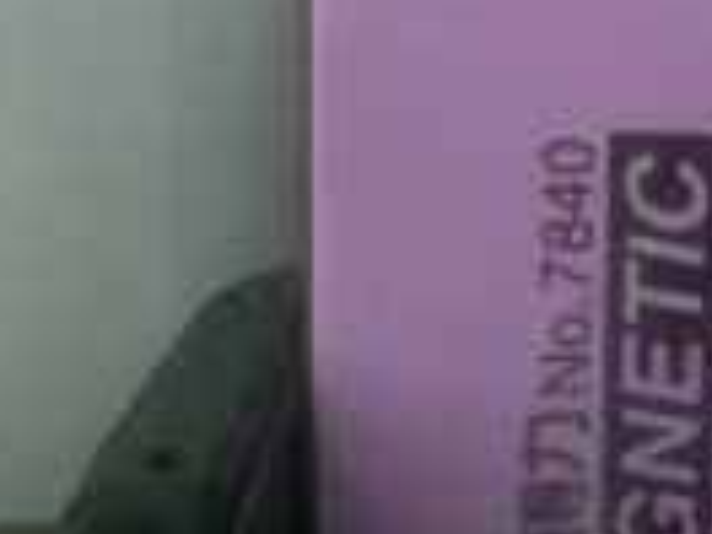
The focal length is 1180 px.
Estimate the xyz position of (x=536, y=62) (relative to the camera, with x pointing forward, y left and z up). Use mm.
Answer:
(80, -13, 14)

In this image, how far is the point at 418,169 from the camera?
0.081 metres

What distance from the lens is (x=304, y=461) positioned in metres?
0.084

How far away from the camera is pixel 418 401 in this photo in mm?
83

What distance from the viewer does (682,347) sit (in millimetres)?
81

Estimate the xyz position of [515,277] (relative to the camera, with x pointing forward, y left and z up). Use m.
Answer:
(0.081, -0.011, -0.001)

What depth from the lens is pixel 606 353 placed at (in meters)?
0.081

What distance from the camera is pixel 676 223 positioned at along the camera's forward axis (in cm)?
8.0

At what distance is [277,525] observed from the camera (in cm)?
7.8

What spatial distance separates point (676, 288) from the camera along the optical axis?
0.265 feet

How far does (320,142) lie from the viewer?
82mm

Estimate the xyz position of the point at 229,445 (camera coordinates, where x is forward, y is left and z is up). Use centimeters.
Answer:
(7.5, 0.8, -1.1)
